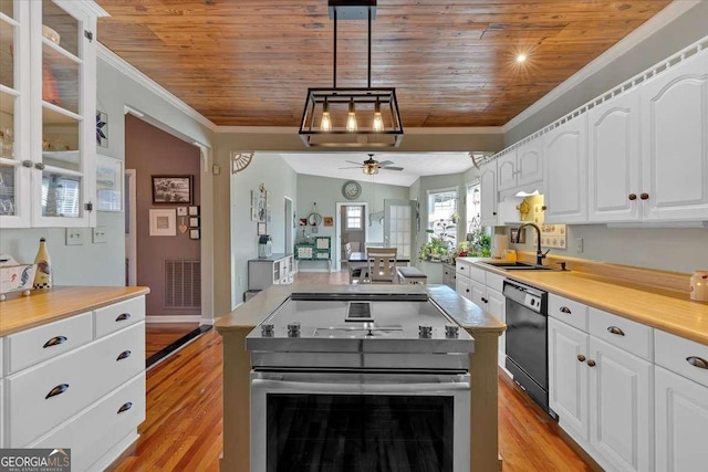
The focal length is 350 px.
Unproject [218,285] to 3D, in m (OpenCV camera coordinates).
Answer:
(-1.79, 0.66, 4.68)

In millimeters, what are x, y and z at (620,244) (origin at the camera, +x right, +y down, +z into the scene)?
(1895, 63, 2527)

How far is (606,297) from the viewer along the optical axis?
1.88 m

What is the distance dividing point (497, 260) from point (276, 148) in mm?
3095

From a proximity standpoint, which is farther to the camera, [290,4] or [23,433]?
[290,4]

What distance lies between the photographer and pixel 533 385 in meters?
2.49

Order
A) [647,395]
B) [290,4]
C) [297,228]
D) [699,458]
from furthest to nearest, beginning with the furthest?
[297,228] → [290,4] → [647,395] → [699,458]

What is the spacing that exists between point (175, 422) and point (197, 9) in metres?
2.60

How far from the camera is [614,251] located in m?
2.59

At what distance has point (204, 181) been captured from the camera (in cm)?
459

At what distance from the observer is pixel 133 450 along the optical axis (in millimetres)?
2041

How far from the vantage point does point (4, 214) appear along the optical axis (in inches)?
62.1

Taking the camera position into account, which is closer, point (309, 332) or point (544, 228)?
point (309, 332)

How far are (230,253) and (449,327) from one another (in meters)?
3.93

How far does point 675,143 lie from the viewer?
1711mm

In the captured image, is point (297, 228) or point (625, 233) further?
point (297, 228)

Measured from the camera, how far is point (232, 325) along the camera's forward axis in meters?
1.46

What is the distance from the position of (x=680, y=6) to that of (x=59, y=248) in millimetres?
3949

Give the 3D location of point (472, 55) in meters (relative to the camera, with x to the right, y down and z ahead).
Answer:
(0.90, -1.36, 2.68)

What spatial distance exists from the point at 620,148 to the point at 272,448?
2403 millimetres

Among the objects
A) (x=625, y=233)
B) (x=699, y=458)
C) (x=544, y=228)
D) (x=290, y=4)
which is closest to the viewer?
(x=699, y=458)

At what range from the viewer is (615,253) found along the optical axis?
258 cm

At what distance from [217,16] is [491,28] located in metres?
1.74
